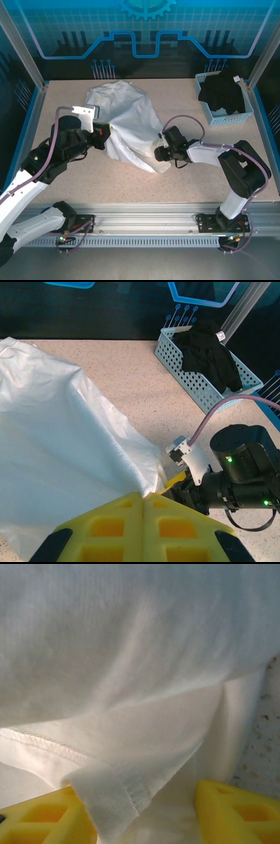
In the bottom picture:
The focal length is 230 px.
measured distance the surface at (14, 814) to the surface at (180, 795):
2.4 inches.
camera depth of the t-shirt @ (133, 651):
3.7 inches.
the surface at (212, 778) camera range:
3.6 inches.
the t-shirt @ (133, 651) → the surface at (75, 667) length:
1.0 inches.
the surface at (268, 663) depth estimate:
3.6 inches.
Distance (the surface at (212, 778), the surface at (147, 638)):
2.5 inches.
